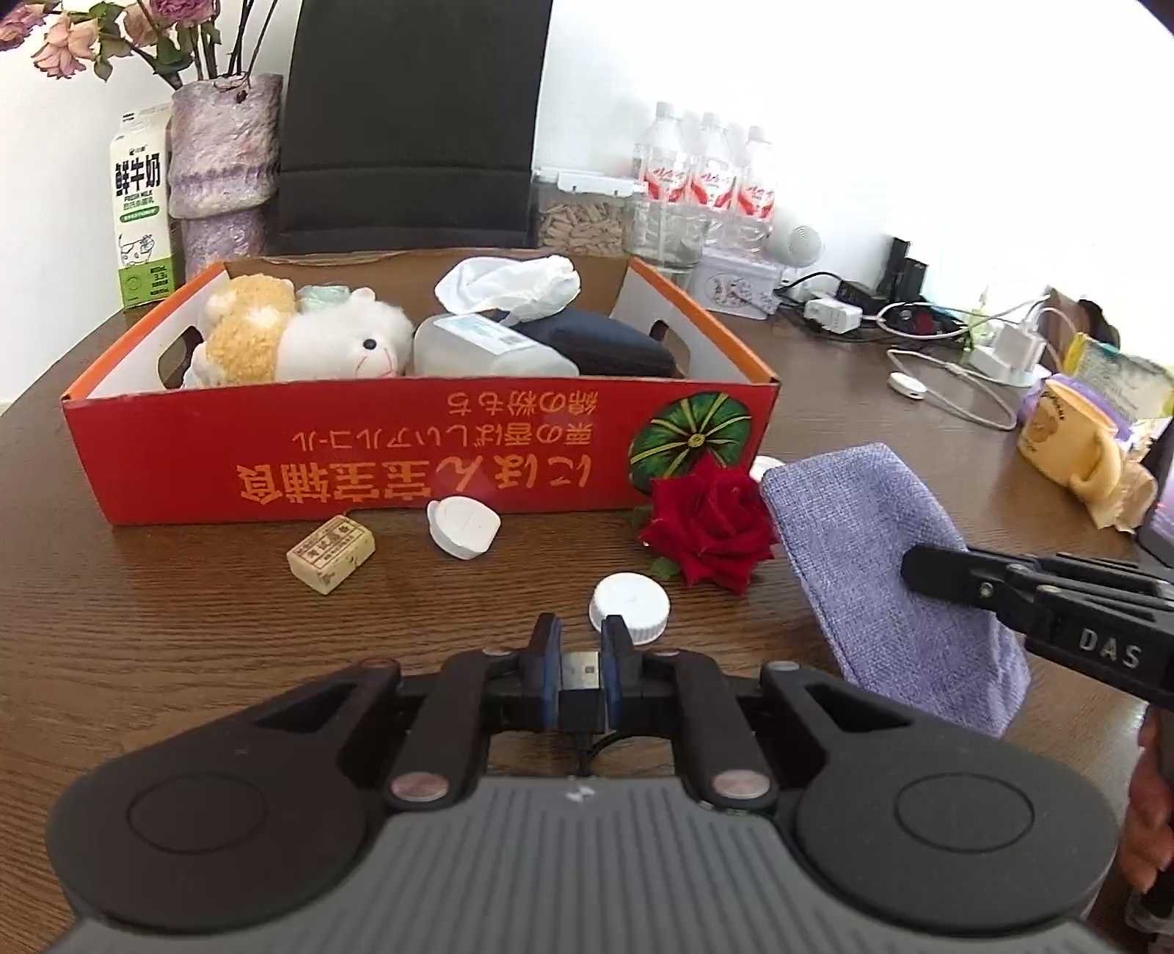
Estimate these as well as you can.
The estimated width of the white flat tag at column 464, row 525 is three centimetres.
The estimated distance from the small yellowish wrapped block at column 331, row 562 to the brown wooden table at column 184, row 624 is seven centimetres.
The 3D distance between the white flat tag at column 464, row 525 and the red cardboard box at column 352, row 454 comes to six centimetres.
